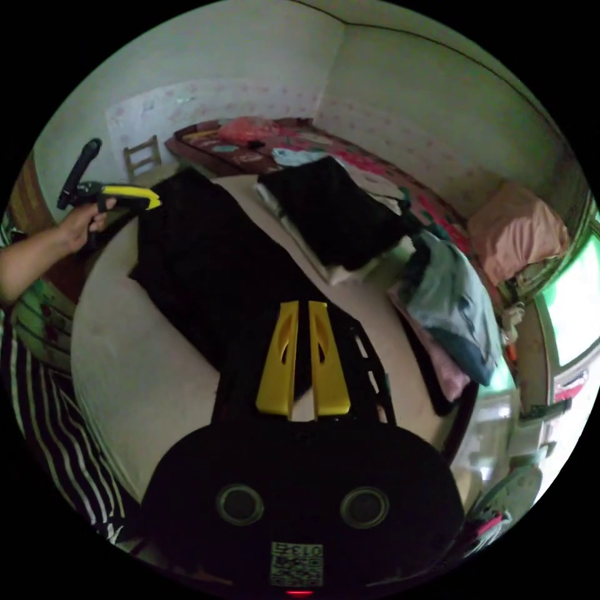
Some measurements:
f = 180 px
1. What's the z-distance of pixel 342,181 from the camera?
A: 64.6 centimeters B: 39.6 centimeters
B: 39.6 centimeters
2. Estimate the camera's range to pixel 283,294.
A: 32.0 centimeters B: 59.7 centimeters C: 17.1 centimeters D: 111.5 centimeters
A: 32.0 centimeters
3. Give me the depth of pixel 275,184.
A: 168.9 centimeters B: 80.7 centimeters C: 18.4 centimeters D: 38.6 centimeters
D: 38.6 centimeters
